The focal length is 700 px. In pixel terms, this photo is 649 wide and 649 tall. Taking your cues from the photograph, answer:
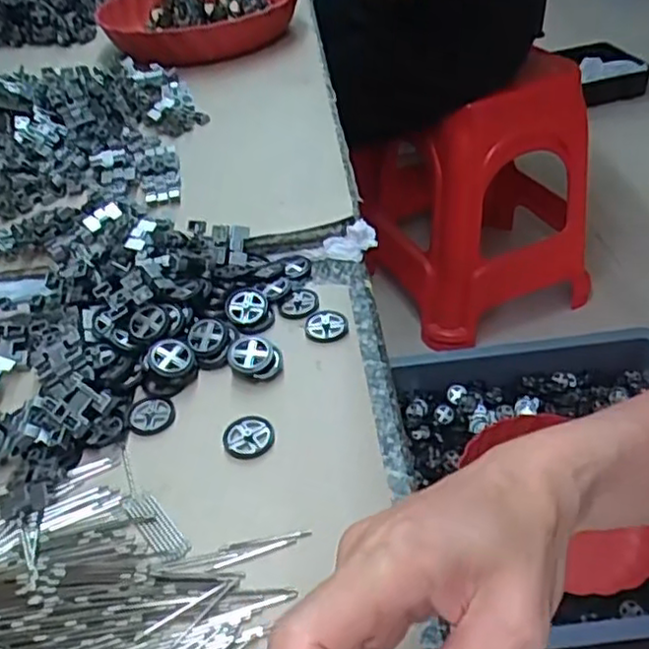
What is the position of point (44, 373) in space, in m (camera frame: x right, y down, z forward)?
(-0.164, 0.029, 0.408)

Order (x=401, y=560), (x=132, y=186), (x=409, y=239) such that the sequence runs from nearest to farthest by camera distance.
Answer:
(x=401, y=560), (x=132, y=186), (x=409, y=239)

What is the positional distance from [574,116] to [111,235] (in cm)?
96.9

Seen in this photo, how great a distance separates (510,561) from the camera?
21.1 cm

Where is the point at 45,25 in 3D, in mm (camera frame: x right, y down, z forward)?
(-363, -390, 909)

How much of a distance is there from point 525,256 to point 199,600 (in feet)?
3.72

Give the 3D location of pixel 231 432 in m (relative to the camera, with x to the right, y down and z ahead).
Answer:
(-0.051, 0.060, 0.387)

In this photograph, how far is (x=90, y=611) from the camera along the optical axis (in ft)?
1.02

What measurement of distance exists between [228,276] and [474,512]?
30.2cm

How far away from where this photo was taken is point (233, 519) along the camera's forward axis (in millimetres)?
343

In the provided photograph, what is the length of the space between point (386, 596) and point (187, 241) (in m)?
0.34

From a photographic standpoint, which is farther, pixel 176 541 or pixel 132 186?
pixel 132 186

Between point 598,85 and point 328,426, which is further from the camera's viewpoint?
point 598,85

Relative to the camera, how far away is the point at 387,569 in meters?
0.20

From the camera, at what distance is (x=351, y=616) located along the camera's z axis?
19.1 cm

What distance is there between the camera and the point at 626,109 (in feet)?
6.80

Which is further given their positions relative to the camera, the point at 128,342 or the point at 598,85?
the point at 598,85

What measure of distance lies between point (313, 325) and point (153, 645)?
212 millimetres

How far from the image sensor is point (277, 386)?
411mm

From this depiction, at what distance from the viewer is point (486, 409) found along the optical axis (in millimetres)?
939

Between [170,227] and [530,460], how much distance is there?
1.100ft

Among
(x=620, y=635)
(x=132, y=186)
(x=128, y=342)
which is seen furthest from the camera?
(x=620, y=635)

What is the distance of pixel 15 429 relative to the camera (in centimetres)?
38.1
